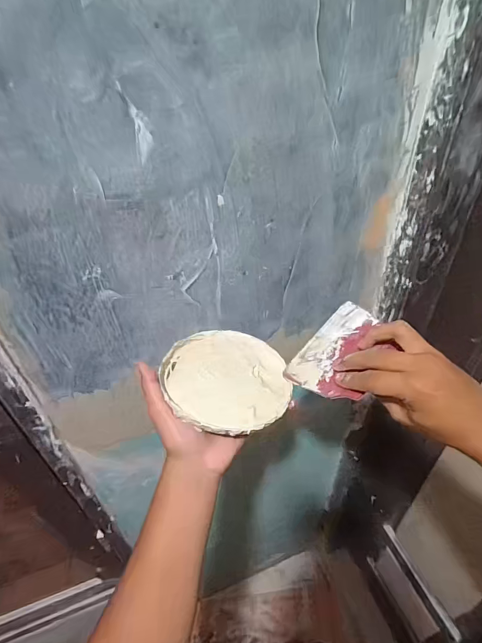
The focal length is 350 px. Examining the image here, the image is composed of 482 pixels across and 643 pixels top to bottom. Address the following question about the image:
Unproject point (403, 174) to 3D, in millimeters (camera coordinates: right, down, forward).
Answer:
(226, -203, 488)

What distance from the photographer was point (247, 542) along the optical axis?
1.25m

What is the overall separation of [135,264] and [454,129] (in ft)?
1.37

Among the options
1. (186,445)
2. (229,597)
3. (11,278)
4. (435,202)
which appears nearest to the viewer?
(186,445)

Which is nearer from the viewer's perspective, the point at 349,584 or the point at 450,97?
the point at 450,97

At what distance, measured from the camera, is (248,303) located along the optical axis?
21.18 inches

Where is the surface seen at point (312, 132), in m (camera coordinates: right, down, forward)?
(0.084, -0.220, 0.416)

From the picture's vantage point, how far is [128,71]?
0.33 meters

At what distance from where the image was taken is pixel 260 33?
347 millimetres

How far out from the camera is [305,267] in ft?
1.75

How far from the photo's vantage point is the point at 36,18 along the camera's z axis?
0.30 m

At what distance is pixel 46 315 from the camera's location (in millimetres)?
441

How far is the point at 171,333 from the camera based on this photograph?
524 mm

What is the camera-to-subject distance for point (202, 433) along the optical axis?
36.6 cm

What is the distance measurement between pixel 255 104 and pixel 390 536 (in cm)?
107.3

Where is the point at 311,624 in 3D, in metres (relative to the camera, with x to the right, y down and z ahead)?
(0.243, 1.043, 1.166)

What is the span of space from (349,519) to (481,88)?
4.374 feet

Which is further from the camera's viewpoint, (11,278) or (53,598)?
(53,598)

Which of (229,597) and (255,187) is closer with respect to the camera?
(255,187)

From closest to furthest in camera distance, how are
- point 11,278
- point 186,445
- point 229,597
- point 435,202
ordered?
point 186,445
point 11,278
point 435,202
point 229,597

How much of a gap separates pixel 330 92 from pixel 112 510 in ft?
2.62

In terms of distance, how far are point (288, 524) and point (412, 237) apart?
3.832 feet

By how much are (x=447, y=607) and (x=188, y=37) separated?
3.918ft
